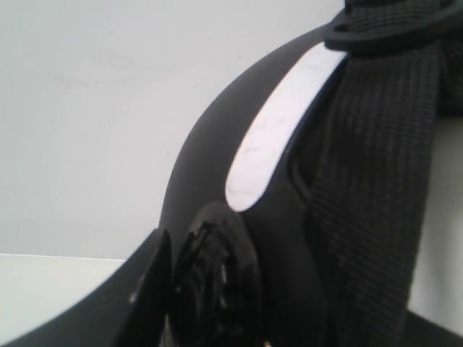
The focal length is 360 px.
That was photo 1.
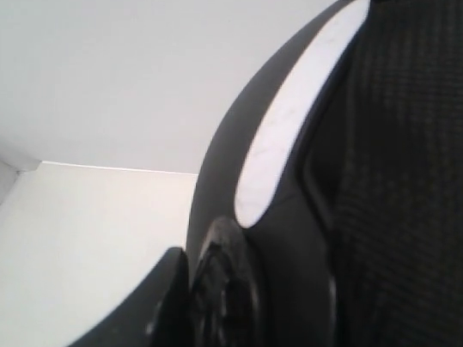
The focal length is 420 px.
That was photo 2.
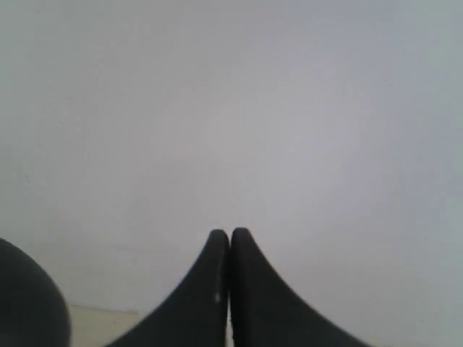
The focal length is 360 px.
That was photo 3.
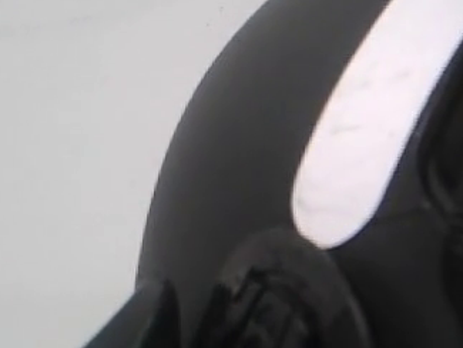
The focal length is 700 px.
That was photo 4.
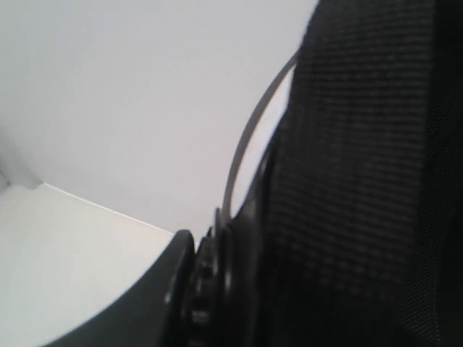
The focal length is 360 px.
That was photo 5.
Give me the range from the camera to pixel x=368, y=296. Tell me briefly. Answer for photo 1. 6.1 centimeters, roughly.
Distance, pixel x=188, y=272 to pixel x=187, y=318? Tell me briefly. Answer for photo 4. Best guess: 0.7 centimeters.
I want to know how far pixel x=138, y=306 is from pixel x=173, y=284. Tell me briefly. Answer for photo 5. roughly 1.0 centimeters
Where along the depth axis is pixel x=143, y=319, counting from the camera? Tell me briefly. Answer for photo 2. Roughly 8.0 centimeters from the viewpoint.
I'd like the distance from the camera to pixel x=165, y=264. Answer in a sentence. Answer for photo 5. It's about 9.1 centimeters away.
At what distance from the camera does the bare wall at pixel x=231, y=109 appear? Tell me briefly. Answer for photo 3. 58.2 centimeters, roughly.
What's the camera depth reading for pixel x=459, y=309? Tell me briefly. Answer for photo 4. Maybe 7.4 centimeters.
